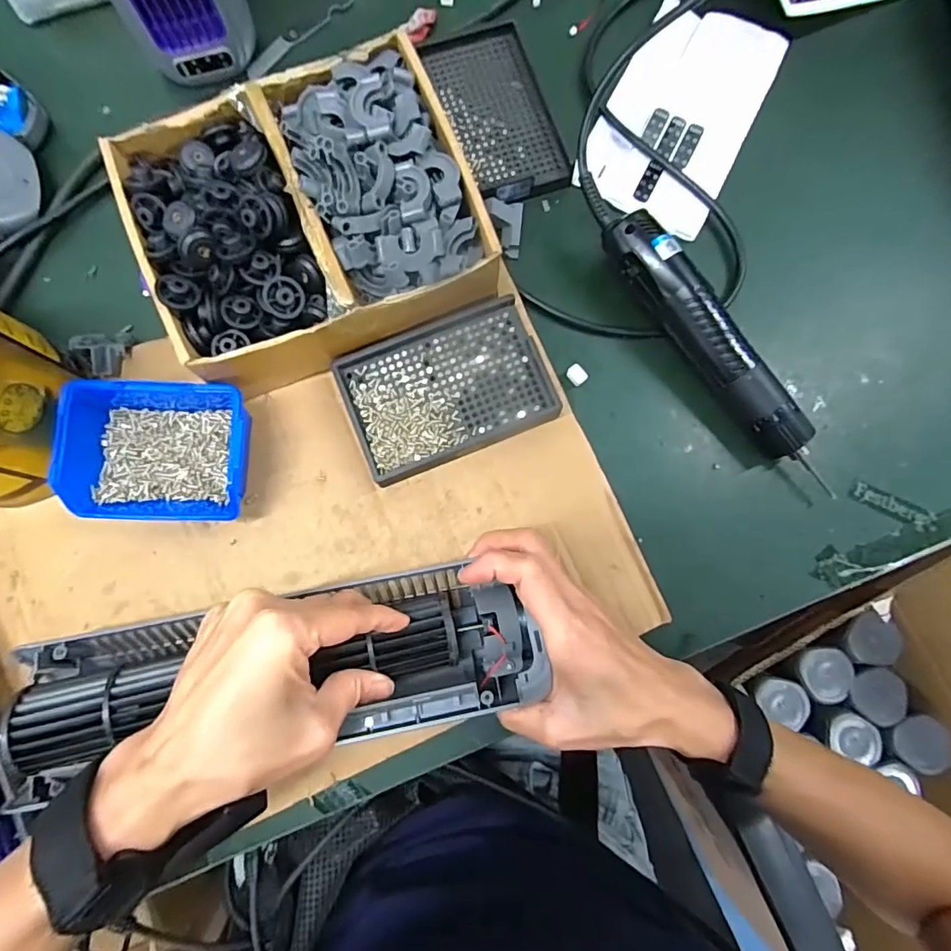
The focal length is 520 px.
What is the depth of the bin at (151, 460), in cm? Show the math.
Opposite edges: (51, 450), (249, 450)
Real size parallel to the image plane ≈ 12.8 cm
Apparent size = 249 - 51 = 198 px
Distance from the camera = focal length * real size / apparent size = 520 * 12.8 / 198 = 33.6 cm
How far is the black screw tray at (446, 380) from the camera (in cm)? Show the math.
Opposite edges: (354, 426), (539, 351)
Real size parallel to the image plane ≈ 14.0 cm
Apparent size = sqrt((539 - 354)^2 + (426 - 351)^2) = 200 px
Distance from the camera = focal length * real size / apparent size = 520 * 14.0 / 200 = 36.4 cm
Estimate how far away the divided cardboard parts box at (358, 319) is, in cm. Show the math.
Opposite edges: (143, 282), (464, 158)
Real size parallel to the image plane ≈ 22.6 cm
Apparent size = sqrt((464 - 143)^2 + (282 - 158)^2) = 344 px
Distance from the camera = focal length * real size / apparent size = 520 * 22.6 / 344 = 34.2 cm
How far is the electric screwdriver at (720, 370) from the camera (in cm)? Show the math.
Opposite edges: (621, 216), (832, 496)
Real size parallel to the image plane ≈ 24.7 cm
Apparent size = sqrt((832 - 621)^2 + (496 - 216)^2) = 351 px
Distance from the camera = focal length * real size / apparent size = 520 * 24.7 / 351 = 36.6 cm
